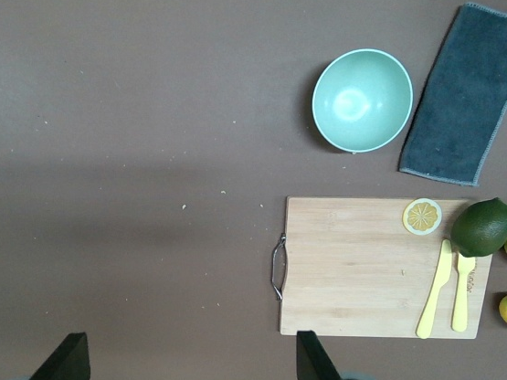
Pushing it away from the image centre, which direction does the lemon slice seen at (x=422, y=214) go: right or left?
Right.
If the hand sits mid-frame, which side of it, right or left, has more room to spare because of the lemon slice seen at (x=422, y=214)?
Left.
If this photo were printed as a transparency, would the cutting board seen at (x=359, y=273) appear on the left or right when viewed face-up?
Right.
